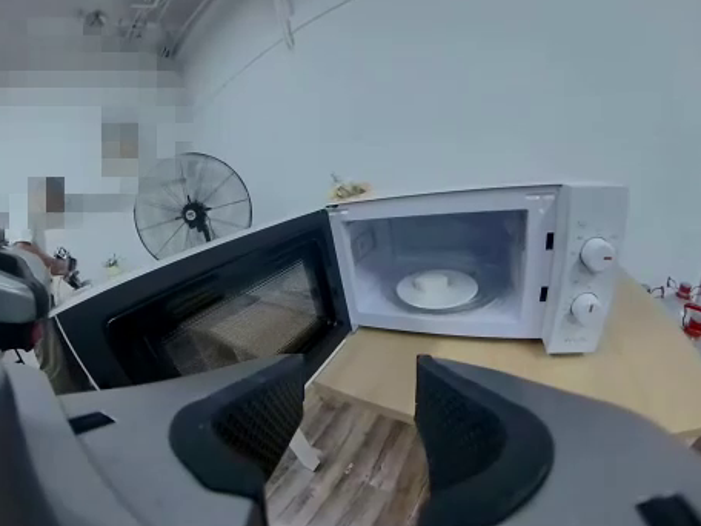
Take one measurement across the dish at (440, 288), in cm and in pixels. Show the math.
True size ≈ 15.1 cm
Opposite edges: (395, 290), (477, 290)
Apparent size = 477 - 395 = 82 px
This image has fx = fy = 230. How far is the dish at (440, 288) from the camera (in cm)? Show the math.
Depth = focal length * true size / apparent size = 230 * 15.1 / 82 = 42.4 cm
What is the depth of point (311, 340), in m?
0.35
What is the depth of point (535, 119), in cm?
77.6
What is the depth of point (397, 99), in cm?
103.9
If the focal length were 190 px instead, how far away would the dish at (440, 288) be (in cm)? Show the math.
Depth = focal length * true size / apparent size = 190 * 15.1 / 82 = 35.0 cm
